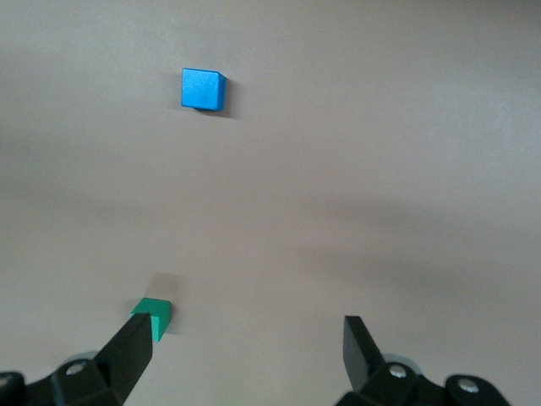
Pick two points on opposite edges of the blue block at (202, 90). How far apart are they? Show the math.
Physical size: about 4.9 cm
Edges: (201, 108), (205, 70)
Size in the image = sqrt((205 - 201)^2 + (108 - 70)^2) = 38 px
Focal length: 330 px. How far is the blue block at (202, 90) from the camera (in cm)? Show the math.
Distance = focal length * physical size / size in the image = 330 * 4.9 / 38 = 42.6 cm
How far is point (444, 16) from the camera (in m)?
0.440
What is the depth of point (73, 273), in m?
0.562
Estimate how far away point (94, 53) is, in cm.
47.0
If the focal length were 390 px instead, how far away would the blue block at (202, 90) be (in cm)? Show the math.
Distance = focal length * physical size / size in the image = 390 * 4.9 / 38 = 50.3 cm
